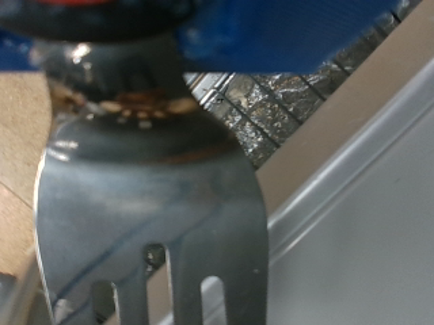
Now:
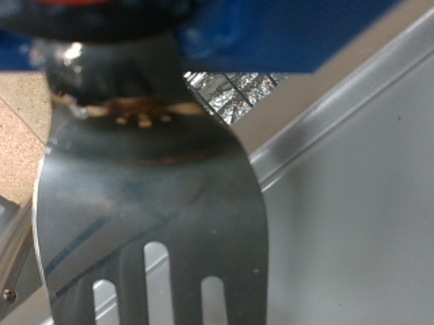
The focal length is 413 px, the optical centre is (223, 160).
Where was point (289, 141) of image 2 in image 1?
[295, 210]
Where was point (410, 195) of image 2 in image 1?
[415, 246]
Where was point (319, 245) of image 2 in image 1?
[335, 303]
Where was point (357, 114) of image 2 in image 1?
[356, 178]
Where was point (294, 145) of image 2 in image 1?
[301, 213]
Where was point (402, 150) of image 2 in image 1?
[402, 206]
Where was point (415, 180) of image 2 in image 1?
[418, 232]
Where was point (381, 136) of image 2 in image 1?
[381, 195]
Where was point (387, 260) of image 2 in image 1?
[400, 308]
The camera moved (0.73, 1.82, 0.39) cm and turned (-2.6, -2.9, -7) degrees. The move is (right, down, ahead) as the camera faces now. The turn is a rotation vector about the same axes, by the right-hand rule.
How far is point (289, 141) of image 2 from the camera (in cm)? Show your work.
Same point in image 1: (295, 210)
Lens distortion: small
Corrected for the turn = (295, 210) rotated by (2.6, 2.9, 7) degrees = (311, 201)
Shift in y = 201 - 141 = 60 px
Pixels from centre = 201 - 160 = 41 px
Depth = (focal length × move down - pixels from centre × move ahead) / shift = (413 × 1.82 - 41 × 0.39) / 60 = (751.66 - 15.99) / 60 = 735.67 / 60 = 12.3 cm
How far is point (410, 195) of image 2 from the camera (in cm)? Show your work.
Same point in image 1: (415, 246)
Lens distortion: small
Corrected for the turn = (415, 246) rotated by (2.6, 2.9, 7) degrees = (428, 253)
Shift in y = 253 - 195 = 58 px
Pixels from centre = 253 - 160 = 93 px
Depth = (focal length × move down - pixels from centre × move ahead) / shift = (413 × 1.82 - 93 × 0.39) / 58 = (751.66 - 36.27) / 58 = 715.39 / 58 = 12.3 cm
